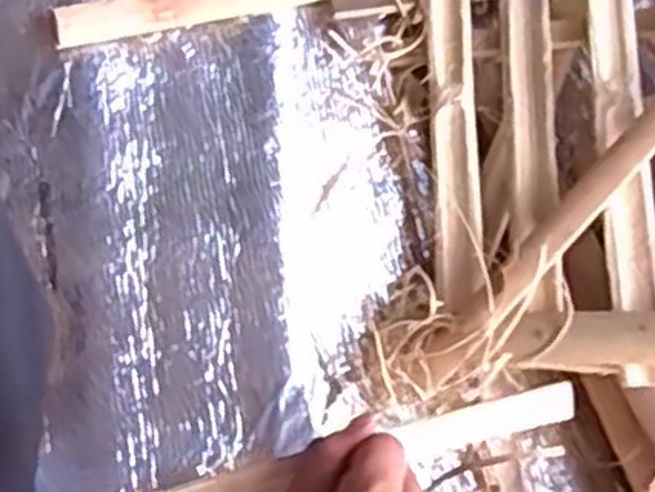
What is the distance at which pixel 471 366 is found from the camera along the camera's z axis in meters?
0.572

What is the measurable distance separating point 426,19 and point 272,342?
0.242m

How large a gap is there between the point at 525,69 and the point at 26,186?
32.8 centimetres

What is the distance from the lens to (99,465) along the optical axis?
22.01 inches

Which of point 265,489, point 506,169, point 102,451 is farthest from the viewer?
point 506,169

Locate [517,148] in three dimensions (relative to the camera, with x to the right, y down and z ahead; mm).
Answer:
(118, -62, 611)

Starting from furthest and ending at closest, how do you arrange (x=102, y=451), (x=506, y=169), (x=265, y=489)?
(x=506, y=169) > (x=102, y=451) > (x=265, y=489)

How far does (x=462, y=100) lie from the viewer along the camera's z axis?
2.040 feet

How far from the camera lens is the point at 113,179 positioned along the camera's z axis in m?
0.596

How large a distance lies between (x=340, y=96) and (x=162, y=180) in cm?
13.5

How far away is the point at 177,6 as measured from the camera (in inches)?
24.67

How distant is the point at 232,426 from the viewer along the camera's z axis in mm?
563

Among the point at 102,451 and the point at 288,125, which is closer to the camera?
the point at 102,451

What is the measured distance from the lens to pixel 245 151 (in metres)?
0.610

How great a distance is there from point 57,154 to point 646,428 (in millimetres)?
397

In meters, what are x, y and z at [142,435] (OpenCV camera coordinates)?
(-0.111, 0.114, 0.564)

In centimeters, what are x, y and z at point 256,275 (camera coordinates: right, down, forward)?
(-4.5, 1.8, 58.8)

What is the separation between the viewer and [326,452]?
43.0 centimetres

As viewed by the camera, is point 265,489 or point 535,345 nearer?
point 265,489

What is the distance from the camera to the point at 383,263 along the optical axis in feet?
2.024

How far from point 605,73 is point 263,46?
21.6 centimetres

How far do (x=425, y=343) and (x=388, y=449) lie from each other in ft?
0.508

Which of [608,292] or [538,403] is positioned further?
[608,292]
